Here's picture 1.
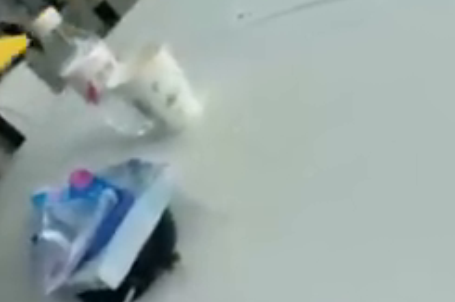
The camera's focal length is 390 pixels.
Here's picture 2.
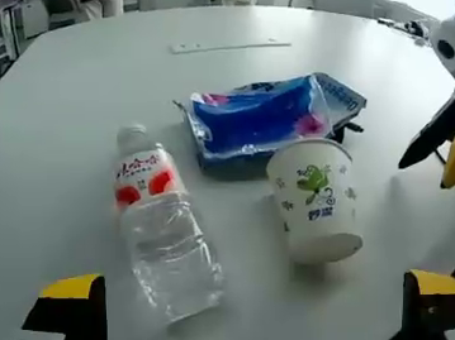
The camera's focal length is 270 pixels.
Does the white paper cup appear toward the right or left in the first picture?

left

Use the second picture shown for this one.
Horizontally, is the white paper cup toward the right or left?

right

